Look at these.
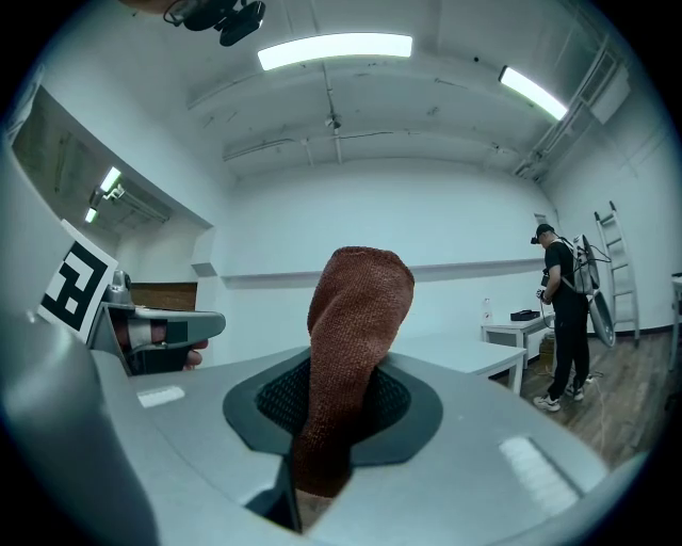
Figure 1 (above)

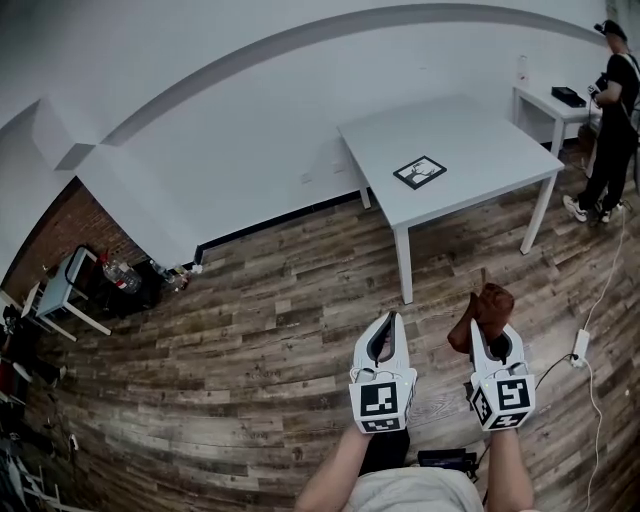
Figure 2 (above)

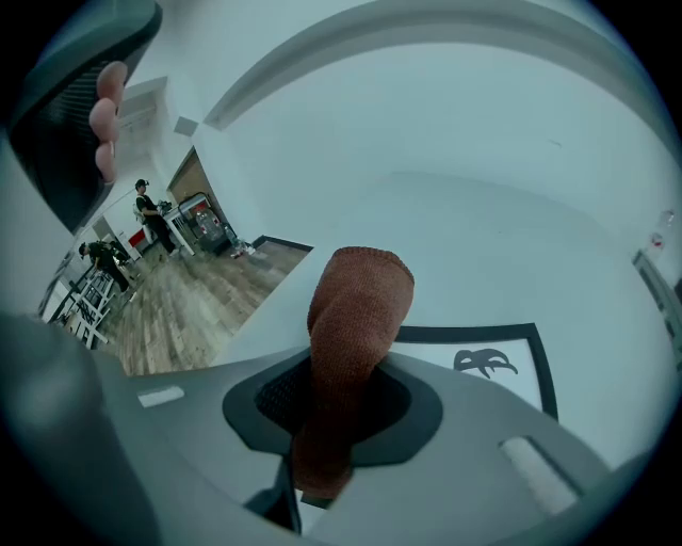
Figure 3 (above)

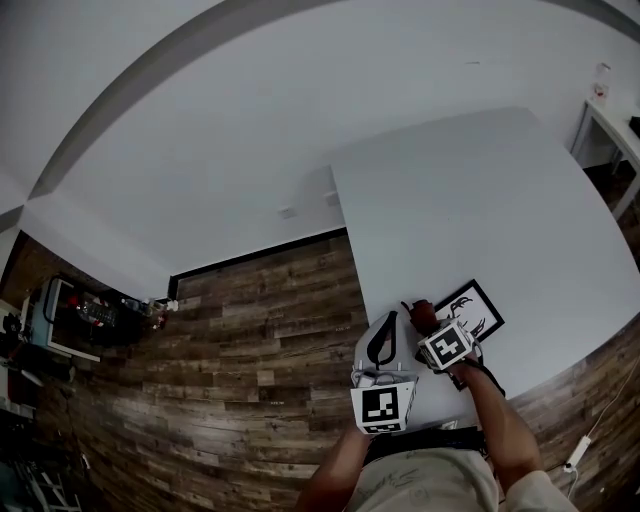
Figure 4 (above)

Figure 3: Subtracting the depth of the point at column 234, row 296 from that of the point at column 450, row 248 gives -1.02 m.
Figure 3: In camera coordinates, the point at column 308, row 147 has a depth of 0.79 m.
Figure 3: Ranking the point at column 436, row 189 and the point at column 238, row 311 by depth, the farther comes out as the point at column 238, row 311.
